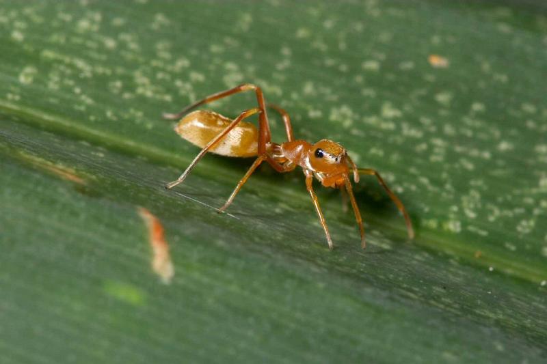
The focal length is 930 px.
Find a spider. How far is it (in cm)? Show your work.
Position in the image: (273, 153)
Endpoints: (165, 114), (411, 222)
Size in pixels = sqrt((411 - 165)**2 + (222 - 114)**2) = 269 px
Actual size ~ 1.1 cm
Distance = focal length * actual size / size in pixels = 930 * 1.1 / 269 = 3.8 cm
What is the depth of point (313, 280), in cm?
2.7
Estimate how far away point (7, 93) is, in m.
0.04
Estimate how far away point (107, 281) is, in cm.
2.5
